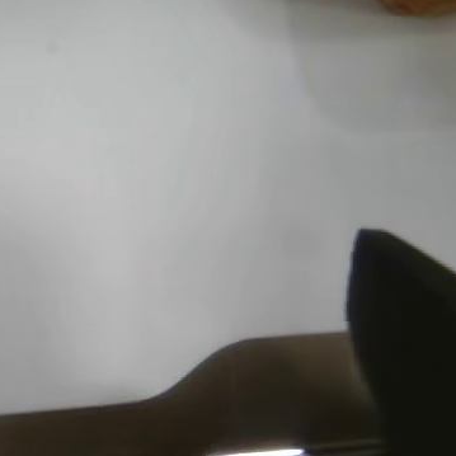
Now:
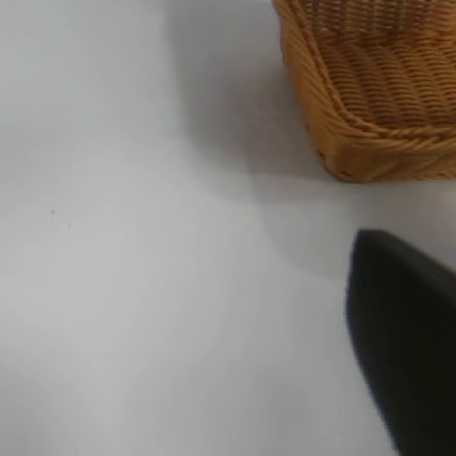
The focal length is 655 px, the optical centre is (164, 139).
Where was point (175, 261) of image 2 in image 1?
[196, 107]
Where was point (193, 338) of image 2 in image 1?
[212, 195]
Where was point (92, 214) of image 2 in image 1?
[100, 48]
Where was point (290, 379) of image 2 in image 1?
[314, 241]
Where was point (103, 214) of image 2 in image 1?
[113, 49]
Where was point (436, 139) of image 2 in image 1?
out of view
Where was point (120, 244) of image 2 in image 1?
[132, 86]
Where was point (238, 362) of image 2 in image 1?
[259, 222]
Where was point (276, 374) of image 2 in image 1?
[300, 235]
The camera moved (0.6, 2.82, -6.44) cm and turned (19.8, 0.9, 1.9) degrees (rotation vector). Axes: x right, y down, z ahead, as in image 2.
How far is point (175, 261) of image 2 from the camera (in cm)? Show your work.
Same point in image 1: (196, 107)
Lens distortion: small
With the camera's turn undone = (196, 107) rotated by (-19.8, -0.9, -1.9) degrees = (190, 338)
Shift in y = 338 - 261 = 77 px
Pixels from centre = 338 - 139 = 199 px
Depth = (focal length × move down - pixels from centre × move ahead) / shift = (655 × 2.82 - 199 × (-6.44)) / 77 = (1847.1 - (-1281.56)) / 77 = 3128.66 / 77 = 40.6 cm
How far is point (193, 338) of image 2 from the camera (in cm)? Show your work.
Same point in image 1: (212, 195)
Lens distortion: small
With the camera's turn undone = (212, 195) rotated by (-19.8, -0.9, -1.9) degrees = (212, 438)
Shift in y = 438 - 338 = 100 px
Pixels from centre = 438 - 139 = 299 px
Depth = (focal length × move down - pixels from centre × move ahead) / shift = (655 × 2.82 - 299 × (-6.44)) / 100 = (1847.1 - (-1925.56)) / 100 = 3772.66 / 100 = 37.7 cm
